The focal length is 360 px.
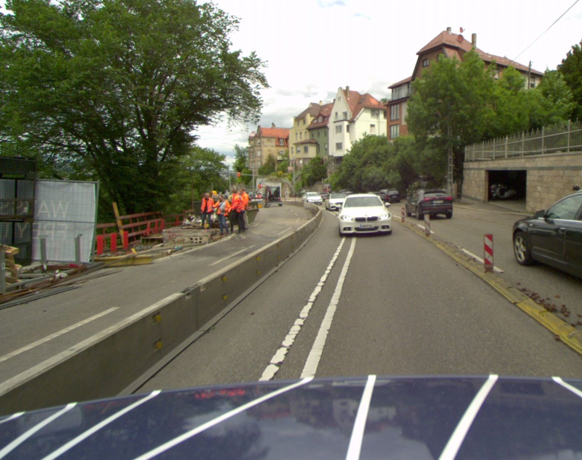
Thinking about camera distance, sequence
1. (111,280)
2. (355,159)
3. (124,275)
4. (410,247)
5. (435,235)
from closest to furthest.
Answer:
(111,280) < (124,275) < (410,247) < (435,235) < (355,159)

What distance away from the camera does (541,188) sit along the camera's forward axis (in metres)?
14.0

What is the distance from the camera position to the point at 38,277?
29.0 feet

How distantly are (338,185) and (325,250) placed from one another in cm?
4848

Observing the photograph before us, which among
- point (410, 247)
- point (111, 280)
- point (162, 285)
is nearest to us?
point (162, 285)

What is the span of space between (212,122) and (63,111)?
25.6 feet

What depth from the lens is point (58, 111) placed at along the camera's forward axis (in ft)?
53.5

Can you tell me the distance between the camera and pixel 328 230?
51.6ft

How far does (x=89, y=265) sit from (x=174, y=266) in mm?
1639

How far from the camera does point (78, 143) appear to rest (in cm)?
1931

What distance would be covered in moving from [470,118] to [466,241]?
68.4 ft

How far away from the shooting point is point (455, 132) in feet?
92.4

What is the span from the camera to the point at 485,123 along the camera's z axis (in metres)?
25.6

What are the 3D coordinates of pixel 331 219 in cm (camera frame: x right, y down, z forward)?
(259, -61, 2127)

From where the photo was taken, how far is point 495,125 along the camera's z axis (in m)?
25.9

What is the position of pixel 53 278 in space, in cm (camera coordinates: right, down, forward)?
(-488, 98, 931)

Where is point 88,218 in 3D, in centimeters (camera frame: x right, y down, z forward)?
(-422, -33, 914)

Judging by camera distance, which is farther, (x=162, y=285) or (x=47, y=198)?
(x=47, y=198)

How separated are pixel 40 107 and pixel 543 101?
34257 mm

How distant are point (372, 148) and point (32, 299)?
45.7 metres

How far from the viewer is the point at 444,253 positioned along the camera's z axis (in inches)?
321

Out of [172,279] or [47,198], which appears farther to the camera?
[47,198]
